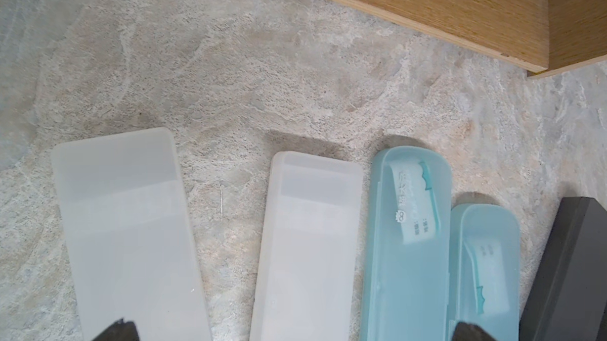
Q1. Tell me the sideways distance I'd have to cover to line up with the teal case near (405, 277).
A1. Right: 8.9 centimetres.

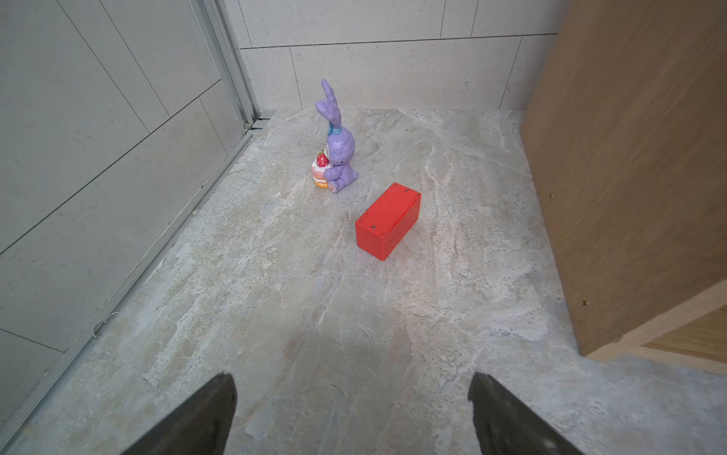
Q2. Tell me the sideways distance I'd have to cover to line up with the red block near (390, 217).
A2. Right: 2.8 centimetres.

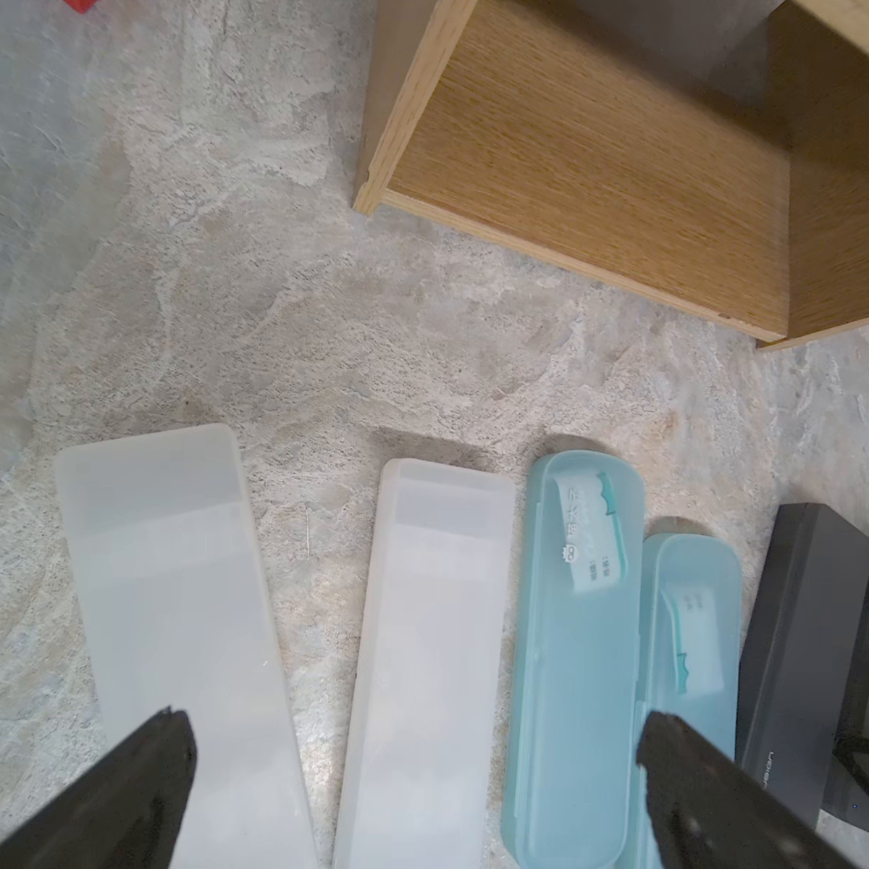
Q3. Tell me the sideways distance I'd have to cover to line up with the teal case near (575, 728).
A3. Right: 8.6 centimetres.

